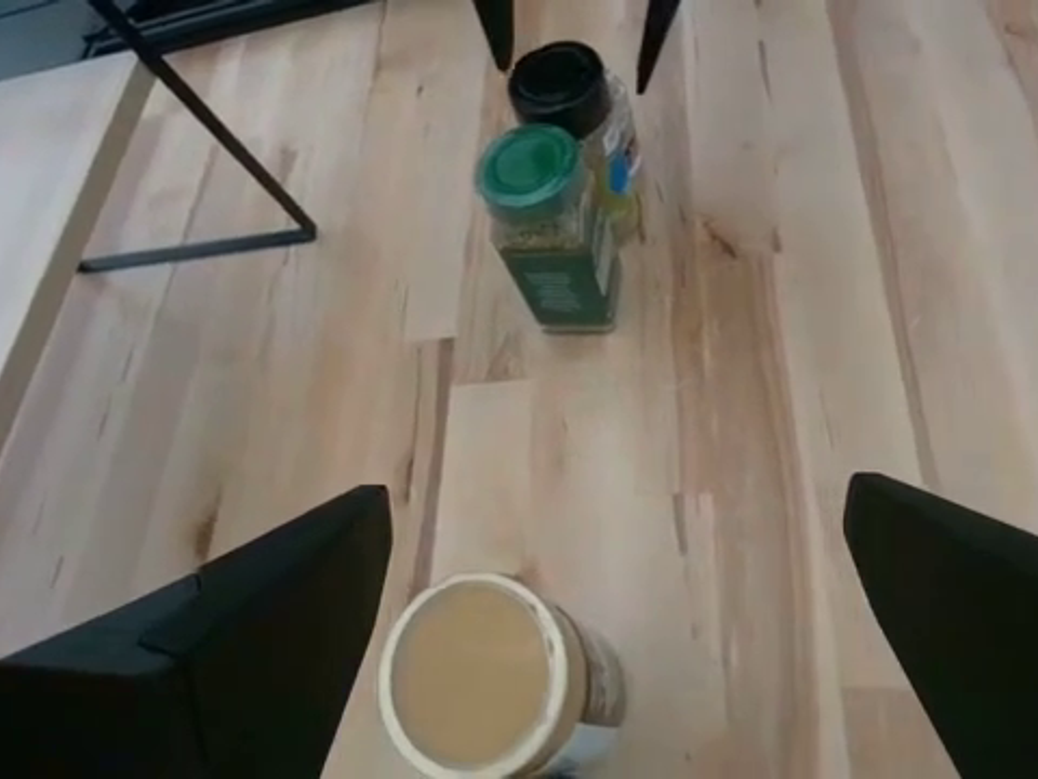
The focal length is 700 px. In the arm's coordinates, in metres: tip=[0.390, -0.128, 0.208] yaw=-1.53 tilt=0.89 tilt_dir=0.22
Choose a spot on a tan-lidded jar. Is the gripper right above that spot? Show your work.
Tan-lidded jar: pixel (478, 676)
Going straight down, the gripper lands at: (692, 691)
Gap right in the picture ≈ -0.056 m
Gap up in the picture ≈ -0.007 m (as if seen from straight overhead; perspective puts the point's pixel above the landing spot)
Picture right, in the arm's axes = (cos(yaw), sin(yaw)) = (cos(-1.53), sin(-1.53)) = (0.041, -0.999)
Picture up, in the arm's axes = (-sin(yaw), cos(yaw)) = (0.999, 0.041)
Move = gap right × picture right + gap up × picture up = -0.056 × (0.041, -0.999) + (-0.007) × (0.999, 0.041) = (-0.009, 0.056) m
Target = tip + move = (0.390, -0.128) + (-0.009, 0.056) = (0.381, -0.072) m
Length of the move = √((-0.009)² + 0.056²) = 0.057 m
Lined up (within 0.02 m)? 0.057 ≥ 0.02, so no
